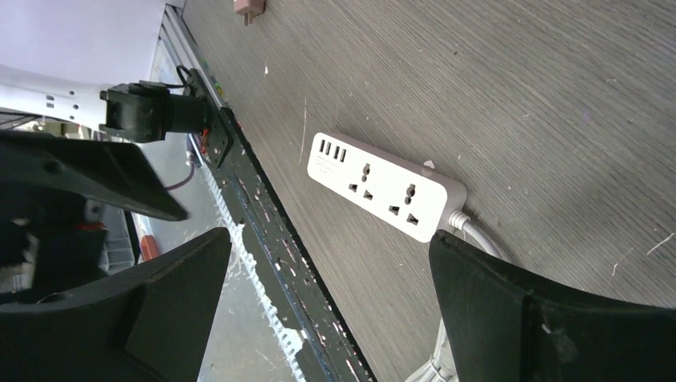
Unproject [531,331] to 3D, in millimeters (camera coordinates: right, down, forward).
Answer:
(42, 29, 73)

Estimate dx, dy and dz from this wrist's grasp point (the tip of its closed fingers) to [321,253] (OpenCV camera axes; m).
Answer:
(-0.011, 0.050, 0.252)

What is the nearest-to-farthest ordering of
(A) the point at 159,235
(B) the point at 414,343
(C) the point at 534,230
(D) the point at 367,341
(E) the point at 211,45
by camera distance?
(C) the point at 534,230, (B) the point at 414,343, (D) the point at 367,341, (E) the point at 211,45, (A) the point at 159,235

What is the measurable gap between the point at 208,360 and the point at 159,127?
44.2 cm

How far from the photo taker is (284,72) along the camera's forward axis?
43.3 cm

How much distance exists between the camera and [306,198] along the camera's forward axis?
417 millimetres

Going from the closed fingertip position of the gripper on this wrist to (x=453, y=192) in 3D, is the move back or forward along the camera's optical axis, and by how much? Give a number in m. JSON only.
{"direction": "forward", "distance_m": 0.108}

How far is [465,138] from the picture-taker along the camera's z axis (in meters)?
0.268

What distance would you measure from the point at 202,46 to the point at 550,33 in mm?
559

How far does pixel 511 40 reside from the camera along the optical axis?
239 millimetres

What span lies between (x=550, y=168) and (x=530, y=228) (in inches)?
1.69

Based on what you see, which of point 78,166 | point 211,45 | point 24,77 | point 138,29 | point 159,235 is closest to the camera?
point 78,166

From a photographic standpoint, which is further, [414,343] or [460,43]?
[414,343]

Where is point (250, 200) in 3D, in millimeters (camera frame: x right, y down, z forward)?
(-123, 8, 511)

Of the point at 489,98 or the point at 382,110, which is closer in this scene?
the point at 489,98

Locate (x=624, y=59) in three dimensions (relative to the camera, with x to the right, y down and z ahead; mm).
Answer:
(168, -78, 196)

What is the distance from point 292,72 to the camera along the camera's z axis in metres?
0.422

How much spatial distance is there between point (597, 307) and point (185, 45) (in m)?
0.741

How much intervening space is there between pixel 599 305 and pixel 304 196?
0.362 meters

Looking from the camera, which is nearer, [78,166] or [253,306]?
[78,166]

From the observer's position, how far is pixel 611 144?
203 mm

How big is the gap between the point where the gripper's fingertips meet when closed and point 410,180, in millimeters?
142

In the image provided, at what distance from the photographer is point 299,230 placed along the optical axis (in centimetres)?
42.9

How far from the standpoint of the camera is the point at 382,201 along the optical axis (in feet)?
0.962

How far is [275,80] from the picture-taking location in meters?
0.449

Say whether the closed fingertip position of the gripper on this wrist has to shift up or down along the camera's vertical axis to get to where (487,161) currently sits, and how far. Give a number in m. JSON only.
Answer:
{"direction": "up", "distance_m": 0.043}

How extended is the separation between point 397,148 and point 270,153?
0.210 meters
